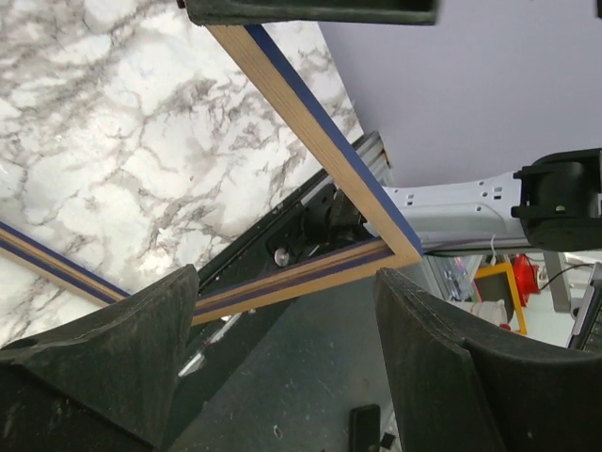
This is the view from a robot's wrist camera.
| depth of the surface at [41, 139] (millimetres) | 381 |
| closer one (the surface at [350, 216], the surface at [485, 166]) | surface at [350, 216] |
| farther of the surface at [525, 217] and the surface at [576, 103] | surface at [576, 103] |
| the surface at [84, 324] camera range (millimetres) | 88 |
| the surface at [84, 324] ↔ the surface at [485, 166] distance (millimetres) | 778 |
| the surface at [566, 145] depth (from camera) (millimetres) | 631 |
